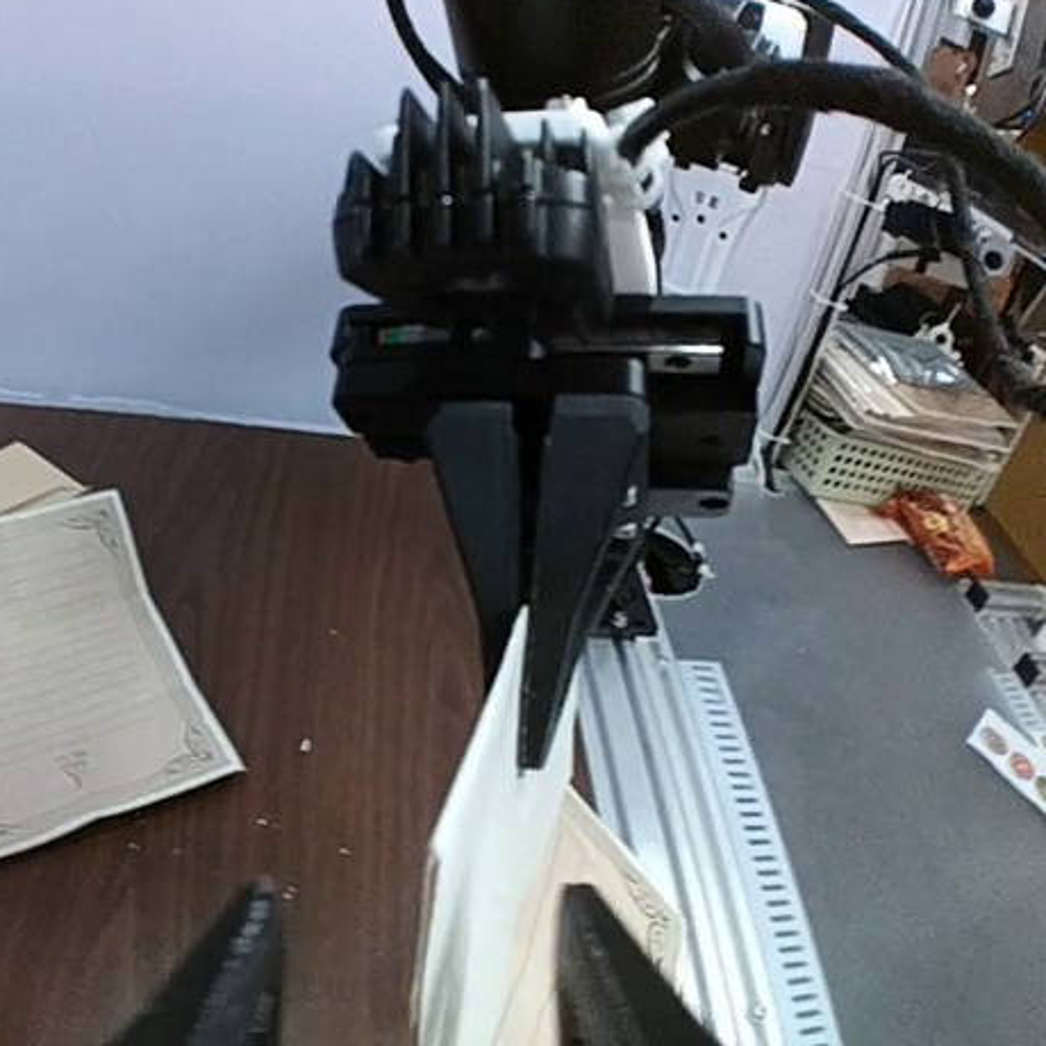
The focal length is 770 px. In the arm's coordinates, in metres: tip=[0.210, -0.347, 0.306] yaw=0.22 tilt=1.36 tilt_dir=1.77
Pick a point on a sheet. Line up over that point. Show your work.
Sheet: pixel (60, 710)
Where the gripper would land: below the picture
Error right in the picture ≈ -0.193 m
Error up in the picture ≈ 0.237 m
Picture right, in the arm's axes = (cos(yaw), sin(yaw)) = (cos(0.22), sin(0.22)) = (0.976, 0.218)
Picture up, in the arm's axes = (-sin(yaw), cos(yaw)) = (-0.218, 0.976)
Move = error right × picture right + error up × picture up = -0.193 × (0.976, 0.218) + 0.237 × (-0.218, 0.976) = (-0.240, 0.189) m
New position = tip + move = (0.210, -0.347) + (-0.240, 0.189) = (-0.030, -0.158) m
Distance to move = √((-0.240)² + 0.189²) = 0.305 m
Lined up already (within 0.02 m)? 0.305 ≥ 0.02, so no
